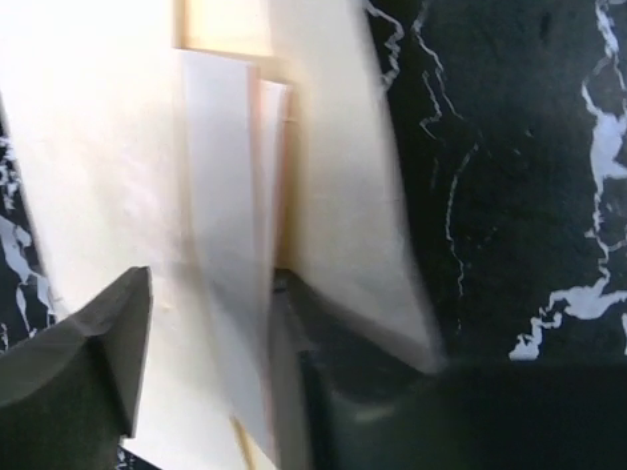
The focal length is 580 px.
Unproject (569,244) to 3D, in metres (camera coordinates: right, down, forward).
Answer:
(0.060, 0.002, 0.147)

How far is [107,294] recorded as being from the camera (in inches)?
4.54

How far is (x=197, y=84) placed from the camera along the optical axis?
155mm

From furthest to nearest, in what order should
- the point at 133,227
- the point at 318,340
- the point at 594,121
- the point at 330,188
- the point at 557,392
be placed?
the point at 133,227 → the point at 330,188 → the point at 594,121 → the point at 318,340 → the point at 557,392

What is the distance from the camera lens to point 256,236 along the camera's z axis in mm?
164

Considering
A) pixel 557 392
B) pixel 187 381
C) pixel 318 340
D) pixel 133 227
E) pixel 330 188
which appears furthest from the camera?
pixel 187 381

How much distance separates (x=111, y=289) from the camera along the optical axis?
0.392 ft

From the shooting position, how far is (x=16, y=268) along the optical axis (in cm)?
21.8

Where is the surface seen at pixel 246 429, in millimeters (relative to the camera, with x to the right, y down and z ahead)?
(-24, 68, 205)

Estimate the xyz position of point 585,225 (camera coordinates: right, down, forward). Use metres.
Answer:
(0.063, -0.002, 0.144)

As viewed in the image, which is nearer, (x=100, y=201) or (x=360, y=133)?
(x=360, y=133)

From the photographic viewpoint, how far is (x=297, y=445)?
0.296ft

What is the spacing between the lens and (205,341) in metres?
0.196

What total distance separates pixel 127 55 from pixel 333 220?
0.076m

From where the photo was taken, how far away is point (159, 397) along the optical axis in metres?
0.218

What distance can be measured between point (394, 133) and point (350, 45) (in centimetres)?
2.4

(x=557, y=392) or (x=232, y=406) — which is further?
(x=232, y=406)

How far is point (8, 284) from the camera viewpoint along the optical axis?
0.225 meters

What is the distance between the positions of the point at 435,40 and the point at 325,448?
10.1 cm

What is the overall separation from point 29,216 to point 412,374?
171 millimetres

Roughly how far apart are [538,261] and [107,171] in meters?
0.128

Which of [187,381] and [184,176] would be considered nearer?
[184,176]

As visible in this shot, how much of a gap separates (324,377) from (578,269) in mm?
96
